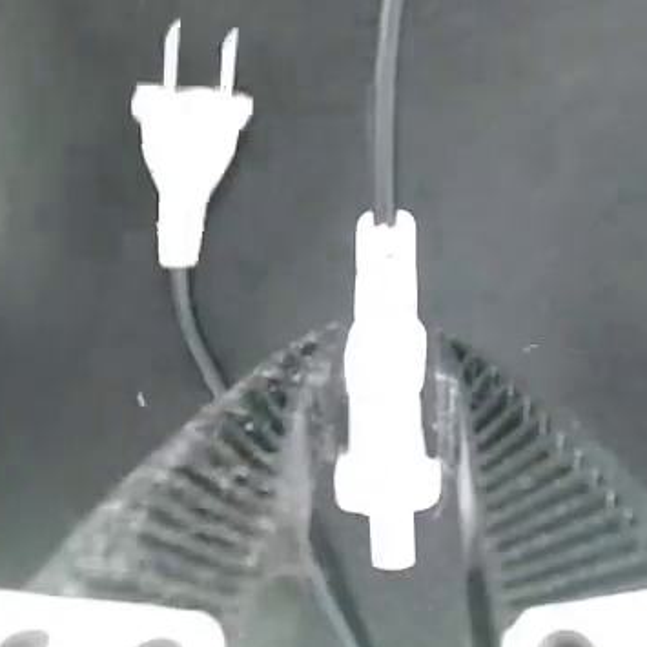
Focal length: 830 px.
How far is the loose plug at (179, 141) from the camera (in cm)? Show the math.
Physical span ≈ 2.2 cm
Edges: (138, 126), (232, 161)
Span in pixels = √((232 - 138)² + (161 - 126)²) = 100 px
Depth = focal length × physical span / span in pixels = 830 × 2.2 / 100 = 18.3 cm
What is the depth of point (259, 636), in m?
0.083
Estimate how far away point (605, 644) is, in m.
0.074
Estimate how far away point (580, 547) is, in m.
0.087
